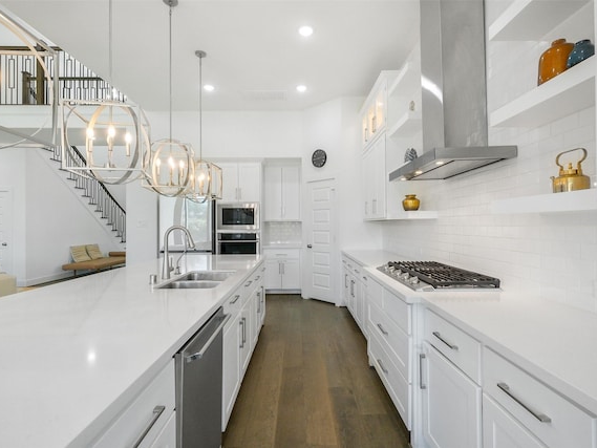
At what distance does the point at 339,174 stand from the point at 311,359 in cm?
301

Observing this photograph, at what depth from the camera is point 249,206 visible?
18.3 ft

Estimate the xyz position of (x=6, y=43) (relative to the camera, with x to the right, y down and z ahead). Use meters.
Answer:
(-6.63, -4.11, 7.12)

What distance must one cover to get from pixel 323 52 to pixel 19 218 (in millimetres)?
7310

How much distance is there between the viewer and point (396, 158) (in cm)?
336

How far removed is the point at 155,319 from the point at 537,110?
1.93 meters

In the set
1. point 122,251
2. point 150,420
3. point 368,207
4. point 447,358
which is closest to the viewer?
point 150,420

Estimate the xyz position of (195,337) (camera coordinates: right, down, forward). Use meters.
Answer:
(-0.44, 0.48, 1.31)

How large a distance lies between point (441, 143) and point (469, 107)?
293 millimetres

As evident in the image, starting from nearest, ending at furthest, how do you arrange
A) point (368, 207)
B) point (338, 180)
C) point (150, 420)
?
point (150, 420)
point (368, 207)
point (338, 180)

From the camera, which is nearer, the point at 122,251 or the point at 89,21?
the point at 89,21

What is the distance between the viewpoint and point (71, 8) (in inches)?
119

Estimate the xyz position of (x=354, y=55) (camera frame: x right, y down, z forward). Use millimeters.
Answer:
(688, -2080, 3767)

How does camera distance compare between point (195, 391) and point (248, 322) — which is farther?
point (248, 322)

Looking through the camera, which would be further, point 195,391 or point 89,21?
point 89,21

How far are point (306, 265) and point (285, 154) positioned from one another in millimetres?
2046

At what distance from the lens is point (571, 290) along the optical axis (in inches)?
55.9

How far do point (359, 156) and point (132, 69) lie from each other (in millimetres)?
3471

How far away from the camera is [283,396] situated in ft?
7.84

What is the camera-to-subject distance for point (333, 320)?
424 cm

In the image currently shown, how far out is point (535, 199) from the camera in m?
1.29

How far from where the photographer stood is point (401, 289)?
186 centimetres

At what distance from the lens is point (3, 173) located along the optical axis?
6.80 m
